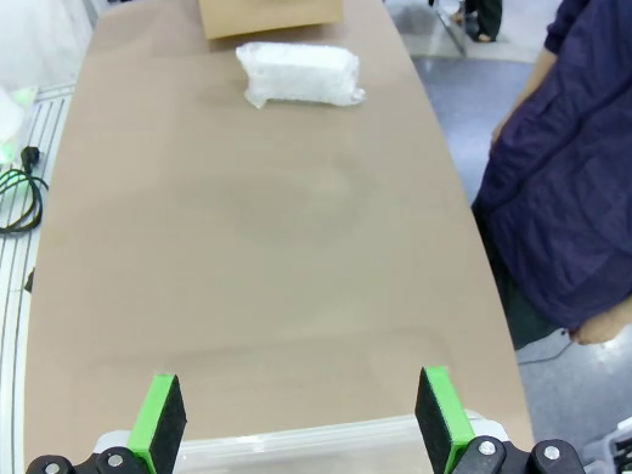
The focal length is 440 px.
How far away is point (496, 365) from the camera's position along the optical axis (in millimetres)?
480

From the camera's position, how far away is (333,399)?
1.492 ft

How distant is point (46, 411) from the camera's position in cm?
42.2

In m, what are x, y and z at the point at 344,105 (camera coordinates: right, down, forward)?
(0.045, -0.202, 0.661)

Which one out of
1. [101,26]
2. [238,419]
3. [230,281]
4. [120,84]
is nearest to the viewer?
[238,419]

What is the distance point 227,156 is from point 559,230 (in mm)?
475

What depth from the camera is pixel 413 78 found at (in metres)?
0.714

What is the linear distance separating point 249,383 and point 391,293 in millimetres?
195

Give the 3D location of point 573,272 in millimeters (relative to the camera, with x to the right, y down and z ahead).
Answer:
(359, 46, 546)

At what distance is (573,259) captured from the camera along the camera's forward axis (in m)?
0.540

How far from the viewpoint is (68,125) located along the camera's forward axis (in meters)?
0.635

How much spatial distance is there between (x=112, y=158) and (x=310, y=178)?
0.969ft

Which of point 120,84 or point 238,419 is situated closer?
point 238,419

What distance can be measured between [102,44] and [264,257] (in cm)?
57.7

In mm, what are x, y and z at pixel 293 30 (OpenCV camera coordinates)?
(-38, -384, 766)

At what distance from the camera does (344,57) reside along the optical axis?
610 mm

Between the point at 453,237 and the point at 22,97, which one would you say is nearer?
the point at 453,237

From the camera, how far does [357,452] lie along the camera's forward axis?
1.415 ft

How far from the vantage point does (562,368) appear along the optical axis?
55.63 inches

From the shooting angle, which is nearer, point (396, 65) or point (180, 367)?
point (180, 367)

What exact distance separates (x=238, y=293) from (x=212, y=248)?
7.0 cm

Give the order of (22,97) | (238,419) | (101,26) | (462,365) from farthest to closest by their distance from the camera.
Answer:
(22,97)
(101,26)
(462,365)
(238,419)

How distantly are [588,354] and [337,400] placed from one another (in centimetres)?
145.3
